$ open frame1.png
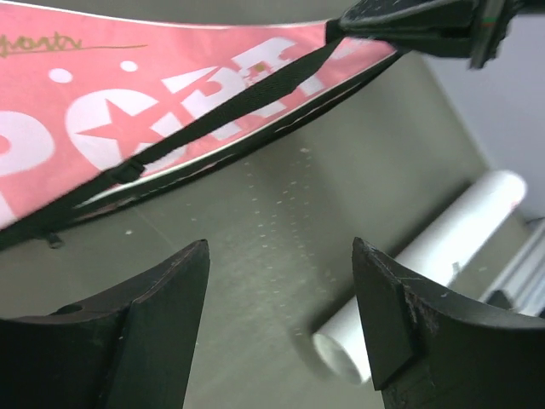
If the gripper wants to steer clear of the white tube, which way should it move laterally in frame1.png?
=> left
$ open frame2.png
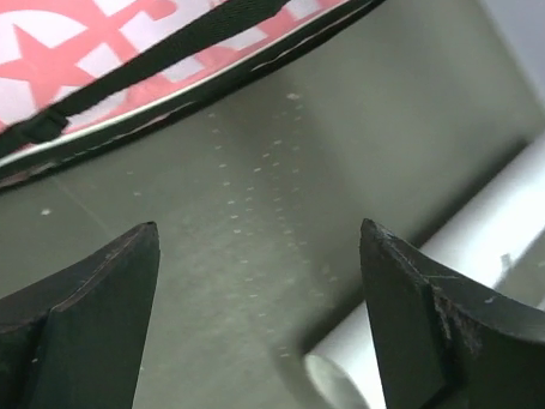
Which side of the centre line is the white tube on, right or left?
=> right
